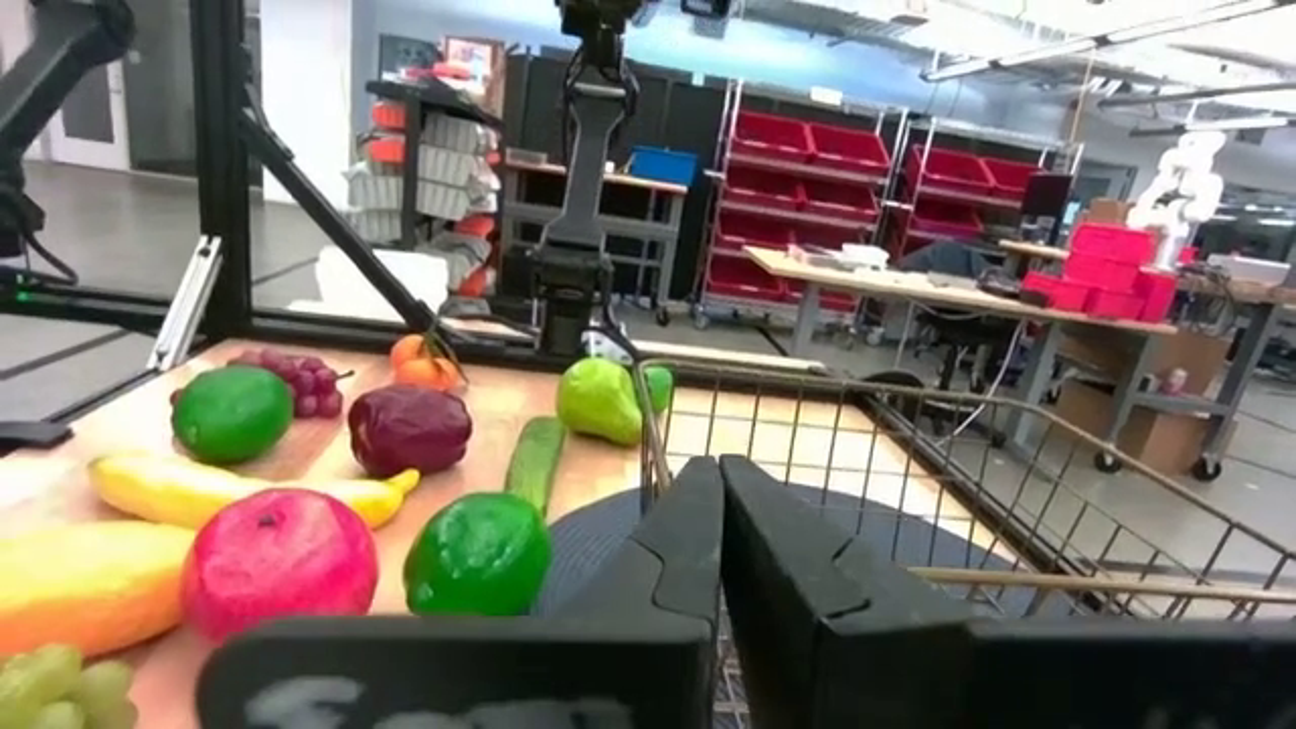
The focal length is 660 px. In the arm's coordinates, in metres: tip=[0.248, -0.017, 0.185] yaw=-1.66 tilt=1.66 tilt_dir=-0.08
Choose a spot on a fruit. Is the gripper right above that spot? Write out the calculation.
Fruit: pixel (280, 563)
Where the gripper would land: below the picture
Offset right in the picture ≈ -0.149 m
Offset up in the picture ≈ 0.141 m
Picture right, in the arm's axes = (cos(yaw), sin(yaw)) = (cos(-1.66), sin(-1.66)) = (-0.089, -0.996)
Picture up, in the arm's axes = (-sin(yaw), cos(yaw)) = (0.996, -0.089)
Move = offset right · picture right + offset up · picture up = -0.149 · (-0.089, -0.996) + 0.141 · (0.996, -0.089) = (0.154, 0.136) m
Goal = tip + move = (0.248, -0.017) + (0.154, 0.136) = (0.402, 0.119) m
Distance to move = √(0.154² + 0.136²) = 0.205 m
Lined up (within 0.02 m)? 0.205 ≥ 0.02, so no
